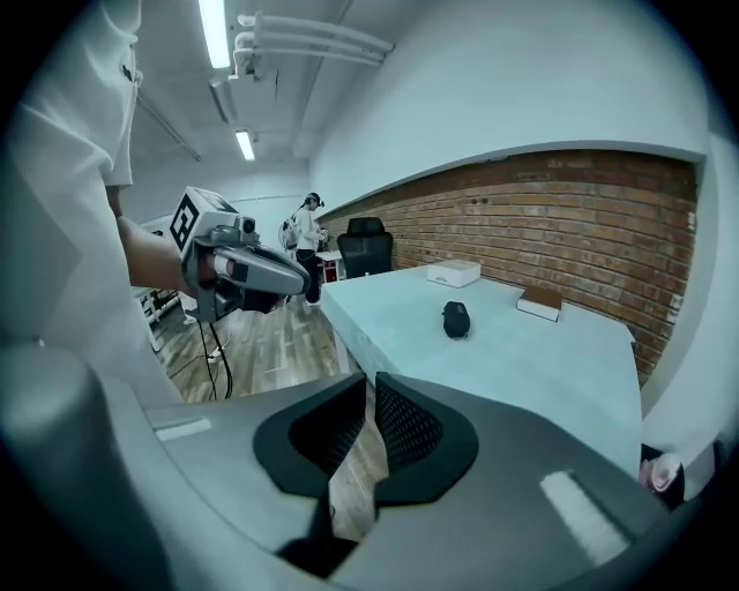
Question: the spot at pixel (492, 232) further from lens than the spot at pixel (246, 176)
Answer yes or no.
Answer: No.

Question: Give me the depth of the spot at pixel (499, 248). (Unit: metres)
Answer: About 0.79 meters from the camera.

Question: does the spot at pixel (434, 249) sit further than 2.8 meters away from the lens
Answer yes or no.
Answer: No.

